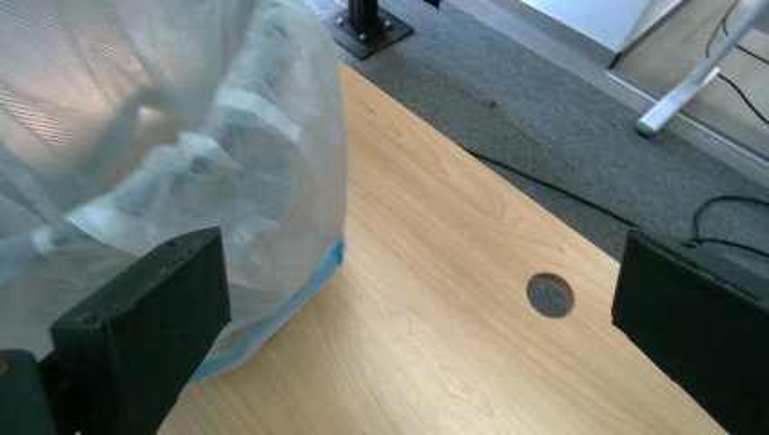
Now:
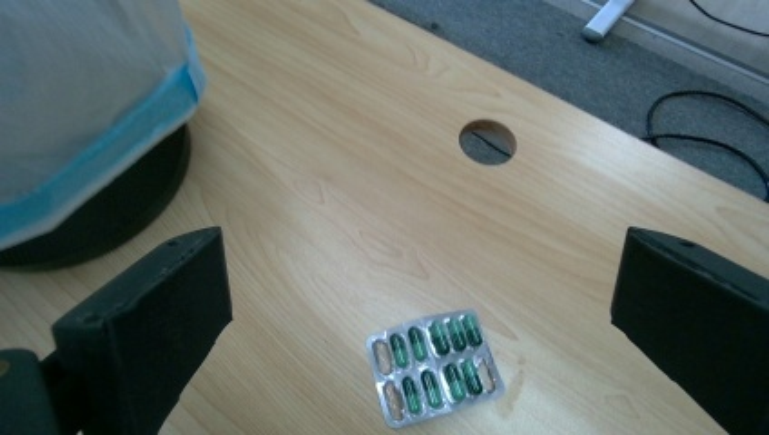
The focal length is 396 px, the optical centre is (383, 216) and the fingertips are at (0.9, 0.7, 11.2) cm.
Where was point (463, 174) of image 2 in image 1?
[528, 324]
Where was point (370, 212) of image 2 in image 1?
[450, 349]
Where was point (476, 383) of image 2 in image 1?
out of view
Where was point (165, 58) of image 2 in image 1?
[327, 241]
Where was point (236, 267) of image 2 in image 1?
[340, 382]
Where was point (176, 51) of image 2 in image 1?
[336, 236]
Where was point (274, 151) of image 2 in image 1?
[375, 280]
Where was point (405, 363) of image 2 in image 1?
out of view
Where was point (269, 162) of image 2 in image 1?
[370, 289]
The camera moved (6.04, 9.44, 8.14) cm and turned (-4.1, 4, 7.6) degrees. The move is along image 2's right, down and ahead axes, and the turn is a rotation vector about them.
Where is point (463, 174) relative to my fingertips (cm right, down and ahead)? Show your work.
Match in image 1: (528, 324)
Lens distortion: small
With the camera's turn undone = (528, 324) rotated by (4.1, -4, -7.6) degrees = (506, 275)
Shift in y = 275 - 174 = 101 px
Pixels from centre = 275 - 216 = 59 px
Depth = (focal length * move down - pixels from centre * move ahead) / shift = (396 * 9.44 - 59 * 8.14) / 101 = (3738.24 - 480.26) / 101 = 3257.98 / 101 = 32.3 cm
Right of the camera = (x - centre x) * depth / focal length = (463 - 383) * 32.3 / 396 = 6.5 cm
Down from the camera = (y - centre y) * depth / focal length = (174 - 216) * 32.3 / 396 = -3.4 cm
From the fingertips = (right, down, depth) - fingertips = (6.5, -3.4, 32.3) - (0.9, 0.7, 11.2) = (5.6, -4.1, 21.1) cm
Would the fingertips close on that exact spot? no
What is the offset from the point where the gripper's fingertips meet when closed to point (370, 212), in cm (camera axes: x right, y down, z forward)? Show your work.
Match in image 1: (450, 349)
Lens distortion: small
With the camera's turn undone = (450, 349) rotated by (4.1, -4, -7.6) degrees = (435, 309)
Shift in y = 309 - 212 = 97 px
Pixels from centre = 309 - 216 = 93 px
Depth = (focal length * move down - pixels from centre * move ahead) / shift = (396 * 9.44 - 93 * 8.14) / 97 = (3738.24 - 757.02) / 97 = 2981.22 / 97 = 30.7 cm
Right of the camera = (x - centre x) * depth / focal length = (370 - 383) * 30.7 / 396 = -1.0 cm
Down from the camera = (y - centre y) * depth / focal length = (212 - 216) * 30.7 / 396 = -0.3 cm
From the fingertips = (right, down, depth) - fingertips = (-1.0, -0.3, 30.7) - (0.9, 0.7, 11.2) = (-1.9, -1.0, 19.5) cm
Would the fingertips close on that exact spot? no
